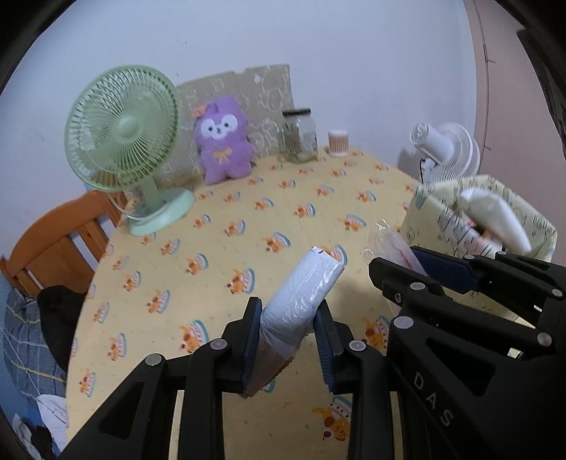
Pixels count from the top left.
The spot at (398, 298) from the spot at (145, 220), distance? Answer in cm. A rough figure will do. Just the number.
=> 46
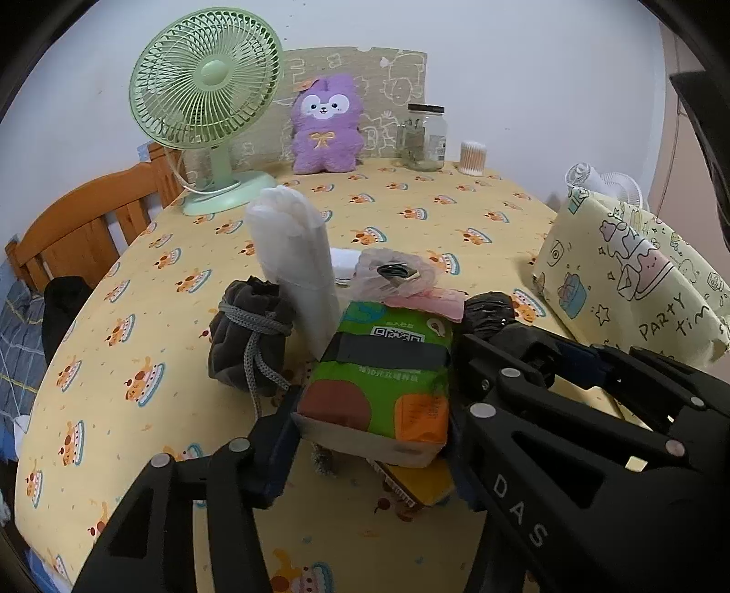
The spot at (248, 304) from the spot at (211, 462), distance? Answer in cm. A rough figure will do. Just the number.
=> 8
